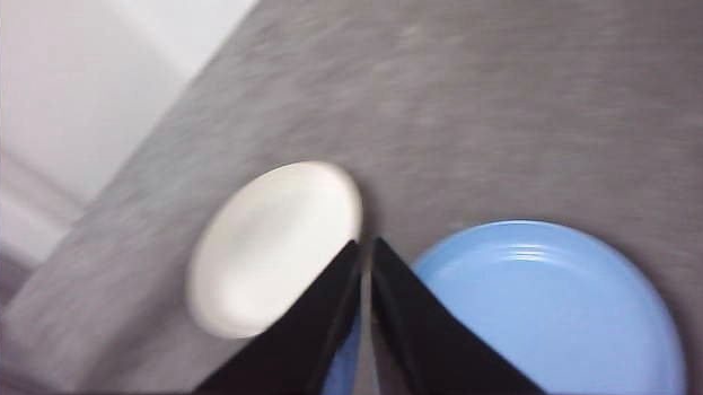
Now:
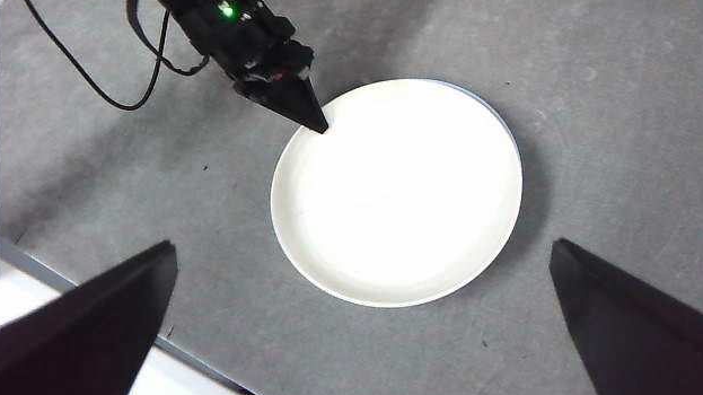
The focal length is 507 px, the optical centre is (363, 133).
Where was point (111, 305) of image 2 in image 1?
on the gripper
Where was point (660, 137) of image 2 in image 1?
out of view
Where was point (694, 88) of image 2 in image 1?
out of view
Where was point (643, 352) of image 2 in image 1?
on the gripper
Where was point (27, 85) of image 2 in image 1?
[127, 253]
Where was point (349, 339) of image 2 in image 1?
out of view
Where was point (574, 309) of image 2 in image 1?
on the gripper
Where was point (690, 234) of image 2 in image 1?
out of view
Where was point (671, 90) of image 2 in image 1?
out of view
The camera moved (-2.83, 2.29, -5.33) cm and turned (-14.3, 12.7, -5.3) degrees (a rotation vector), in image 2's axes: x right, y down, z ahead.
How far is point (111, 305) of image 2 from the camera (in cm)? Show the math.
Same point in image 1: it moves with the camera, so can't triangulate
Depth ≈ 9.6 cm
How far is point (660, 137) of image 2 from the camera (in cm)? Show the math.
Same point in image 1: out of view, so can't triangulate
Depth ≈ 42.6 cm
